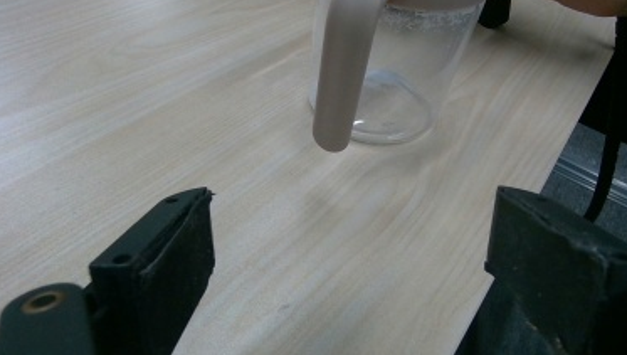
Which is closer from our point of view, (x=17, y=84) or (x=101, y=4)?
(x=17, y=84)

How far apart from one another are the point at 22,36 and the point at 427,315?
11.70 inches

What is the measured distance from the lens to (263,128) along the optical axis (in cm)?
20.3

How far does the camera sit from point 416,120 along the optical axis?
0.632 feet

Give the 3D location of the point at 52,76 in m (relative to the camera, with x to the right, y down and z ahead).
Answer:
(-0.154, -0.060, 0.217)

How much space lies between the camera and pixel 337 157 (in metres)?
0.193

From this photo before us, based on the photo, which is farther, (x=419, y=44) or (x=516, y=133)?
(x=516, y=133)

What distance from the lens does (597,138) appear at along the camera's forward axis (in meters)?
1.195

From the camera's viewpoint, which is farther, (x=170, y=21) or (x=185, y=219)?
(x=170, y=21)

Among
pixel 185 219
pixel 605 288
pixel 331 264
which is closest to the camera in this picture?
pixel 605 288

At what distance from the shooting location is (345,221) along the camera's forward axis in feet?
0.543

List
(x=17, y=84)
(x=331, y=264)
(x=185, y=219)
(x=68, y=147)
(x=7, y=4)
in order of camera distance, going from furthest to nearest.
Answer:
(x=7, y=4) → (x=17, y=84) → (x=68, y=147) → (x=331, y=264) → (x=185, y=219)

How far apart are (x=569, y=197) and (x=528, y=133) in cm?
104.4

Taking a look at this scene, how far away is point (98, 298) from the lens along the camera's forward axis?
63 millimetres

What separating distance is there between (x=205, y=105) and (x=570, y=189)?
1207 millimetres

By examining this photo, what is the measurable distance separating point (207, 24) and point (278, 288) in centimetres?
22.1

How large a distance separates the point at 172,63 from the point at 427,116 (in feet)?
0.542

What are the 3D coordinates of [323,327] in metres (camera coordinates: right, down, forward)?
(0.004, 0.055, 0.132)

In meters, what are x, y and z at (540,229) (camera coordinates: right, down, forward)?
(0.048, 0.011, 0.076)

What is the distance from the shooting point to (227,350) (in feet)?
0.406

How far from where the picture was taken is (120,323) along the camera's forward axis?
0.064 metres

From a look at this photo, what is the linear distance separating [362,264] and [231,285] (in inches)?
2.10

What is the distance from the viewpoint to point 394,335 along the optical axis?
132 mm
